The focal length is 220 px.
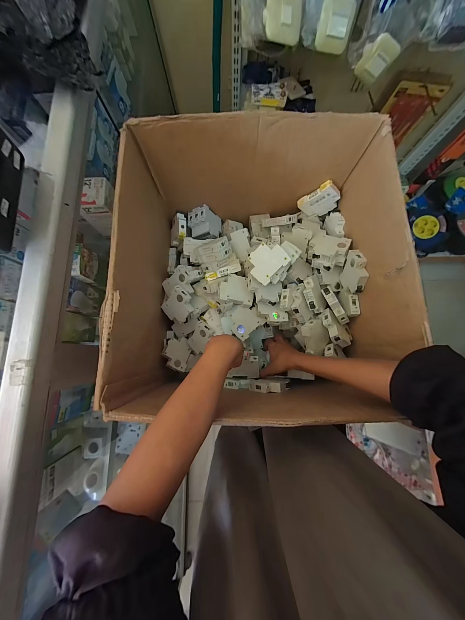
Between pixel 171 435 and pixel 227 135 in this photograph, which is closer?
pixel 171 435

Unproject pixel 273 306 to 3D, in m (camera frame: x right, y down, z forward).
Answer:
(0.087, -0.007, 0.465)

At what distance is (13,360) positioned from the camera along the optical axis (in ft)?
0.809

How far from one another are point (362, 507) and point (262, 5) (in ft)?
2.787

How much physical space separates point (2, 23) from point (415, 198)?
1.782 m

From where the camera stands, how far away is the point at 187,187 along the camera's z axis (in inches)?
19.99

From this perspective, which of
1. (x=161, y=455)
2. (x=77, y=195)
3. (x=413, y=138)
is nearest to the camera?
(x=161, y=455)

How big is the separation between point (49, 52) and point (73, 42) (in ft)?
0.128

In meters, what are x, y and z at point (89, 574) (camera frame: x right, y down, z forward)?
(-0.099, 0.182, 0.151)

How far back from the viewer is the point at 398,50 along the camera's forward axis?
537mm

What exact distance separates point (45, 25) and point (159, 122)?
183 mm

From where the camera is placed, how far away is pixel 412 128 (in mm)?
955

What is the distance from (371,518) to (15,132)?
0.742 metres

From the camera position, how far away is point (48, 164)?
0.295 meters

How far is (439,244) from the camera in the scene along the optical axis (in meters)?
1.326

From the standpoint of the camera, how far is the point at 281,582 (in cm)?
16.1

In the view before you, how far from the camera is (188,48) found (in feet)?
2.416

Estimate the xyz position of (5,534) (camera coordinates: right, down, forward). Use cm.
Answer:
(-22.7, 22.4, 21.9)

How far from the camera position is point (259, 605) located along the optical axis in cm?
15.3

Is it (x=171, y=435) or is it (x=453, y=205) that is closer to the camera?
(x=171, y=435)

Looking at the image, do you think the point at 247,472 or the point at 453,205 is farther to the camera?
the point at 453,205

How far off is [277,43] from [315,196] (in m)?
0.355

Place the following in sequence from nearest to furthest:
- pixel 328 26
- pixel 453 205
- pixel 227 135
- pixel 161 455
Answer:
pixel 161 455
pixel 227 135
pixel 328 26
pixel 453 205
